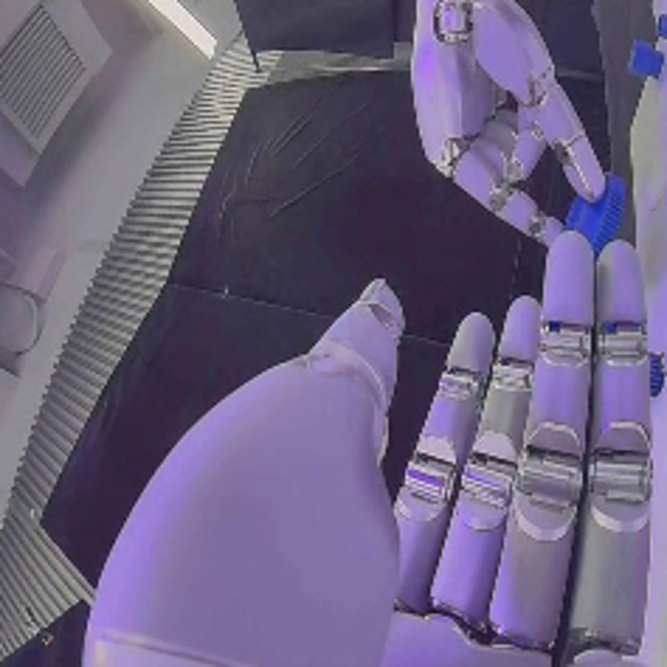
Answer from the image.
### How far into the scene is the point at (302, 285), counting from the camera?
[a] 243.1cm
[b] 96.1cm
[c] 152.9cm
b

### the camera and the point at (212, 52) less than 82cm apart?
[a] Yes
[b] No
b

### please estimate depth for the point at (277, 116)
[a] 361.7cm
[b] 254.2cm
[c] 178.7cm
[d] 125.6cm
d

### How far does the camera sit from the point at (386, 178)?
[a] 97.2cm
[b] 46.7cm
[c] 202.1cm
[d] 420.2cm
a

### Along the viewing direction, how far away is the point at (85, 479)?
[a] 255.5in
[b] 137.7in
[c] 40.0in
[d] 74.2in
c

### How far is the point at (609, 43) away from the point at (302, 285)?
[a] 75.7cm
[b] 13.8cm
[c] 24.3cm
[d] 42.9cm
a

